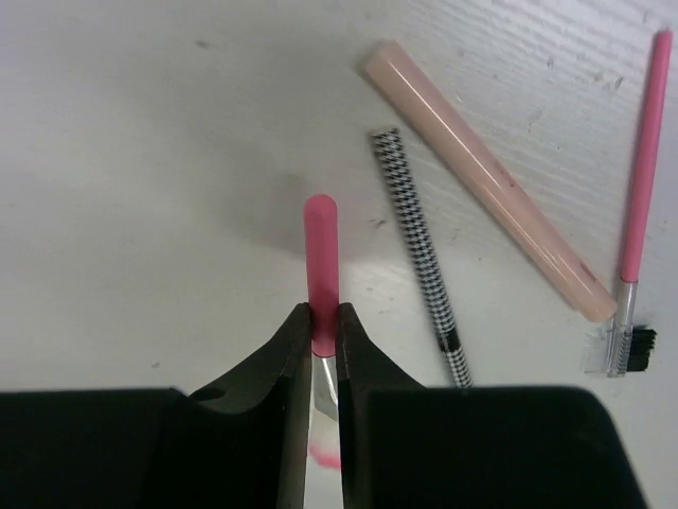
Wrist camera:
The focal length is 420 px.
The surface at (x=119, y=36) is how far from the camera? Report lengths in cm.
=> Roughly 14 cm
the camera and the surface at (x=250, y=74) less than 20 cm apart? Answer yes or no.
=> Yes
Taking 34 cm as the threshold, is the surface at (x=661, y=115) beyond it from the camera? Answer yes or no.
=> No
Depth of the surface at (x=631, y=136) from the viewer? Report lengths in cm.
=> Roughly 14 cm
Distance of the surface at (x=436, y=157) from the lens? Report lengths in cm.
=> Roughly 15 cm
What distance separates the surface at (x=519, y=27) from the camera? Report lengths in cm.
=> Roughly 13 cm
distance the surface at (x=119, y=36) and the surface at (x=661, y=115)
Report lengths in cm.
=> Roughly 18 cm
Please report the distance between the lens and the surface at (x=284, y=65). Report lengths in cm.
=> Roughly 14 cm
